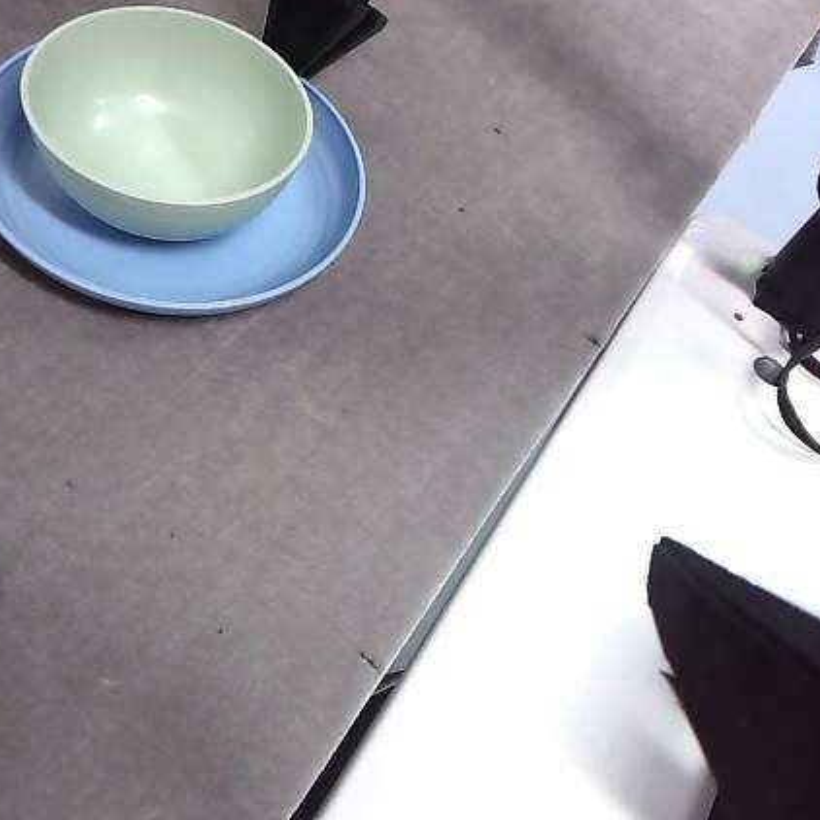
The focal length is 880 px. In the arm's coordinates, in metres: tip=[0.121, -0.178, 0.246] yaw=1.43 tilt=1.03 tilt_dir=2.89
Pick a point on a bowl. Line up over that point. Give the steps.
Bowl: at (166, 111)
Going straight down, the gripper lands: below the image
Error right in the image ≈ -0.052 m
Error up in the image ≈ 0.346 m
Image right, in the arm's axes = (cos(yaw), sin(yaw)) = (cos(1.43), sin(1.43)) = (0.140, 0.990)
Image up, in the arm's axes = (-sin(yaw), cos(yaw)) = (-0.990, 0.140)
Move = error right × image right + error up × image up = -0.052 × (0.140, 0.990) + 0.346 × (-0.990, 0.140) = (-0.350, -0.003) m
New position = tip + move = (0.121, -0.178) + (-0.350, -0.003) = (-0.229, -0.181) m
Length of the move = √((-0.350)² + (-0.003)²) = 0.350 m
Lined up already (within 0.02 m)? 0.350 ≥ 0.02, so no
